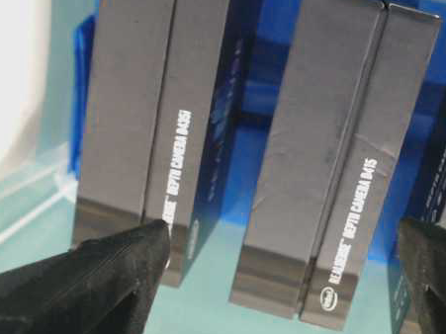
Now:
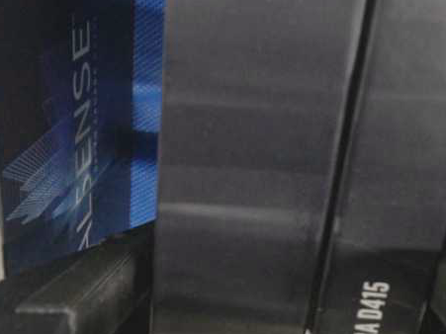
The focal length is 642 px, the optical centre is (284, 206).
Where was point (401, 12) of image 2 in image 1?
[394, 40]
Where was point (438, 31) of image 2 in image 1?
[409, 49]
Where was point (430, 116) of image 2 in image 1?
[403, 85]
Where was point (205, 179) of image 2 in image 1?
[304, 103]
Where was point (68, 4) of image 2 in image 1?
[240, 27]
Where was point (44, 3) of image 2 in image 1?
[235, 24]
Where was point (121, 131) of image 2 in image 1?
[238, 103]
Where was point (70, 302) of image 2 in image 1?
on the gripper
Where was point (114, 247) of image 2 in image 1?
on the gripper
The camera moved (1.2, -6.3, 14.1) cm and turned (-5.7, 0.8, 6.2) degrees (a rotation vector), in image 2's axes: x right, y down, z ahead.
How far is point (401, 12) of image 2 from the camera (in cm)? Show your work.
In image 1: (394, 40)
Lens distortion: small
With the camera's turn undone = (394, 40) rotated by (5.7, -0.8, -6.2) degrees = (366, -41)
Shift in y = -41 - 12 = -53 px
Pixels from centre = -41 - 206 = -247 px
Depth = (focal length × move down - pixels from centre × move ahead) / shift = (642 × (-6.3) - (-247) × 14.1) / (-53) = (-4044.6 - (-3482.7)) / (-53) = -561.9 / (-53) = 10.6 cm
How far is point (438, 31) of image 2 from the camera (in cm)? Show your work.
In image 1: (409, 49)
Lens distortion: small
With the camera's turn undone = (409, 49) rotated by (5.7, -0.8, -6.2) degrees = (382, -33)
Shift in y = -33 - 31 = -64 px
Pixels from centre = -33 - 206 = -239 px
Depth = (focal length × move down - pixels from centre × move ahead) / shift = (642 × (-6.3) - (-239) × 14.1) / (-64) = (-4044.6 - (-3369.9)) / (-64) = -674.7 / (-64) = 10.5 cm
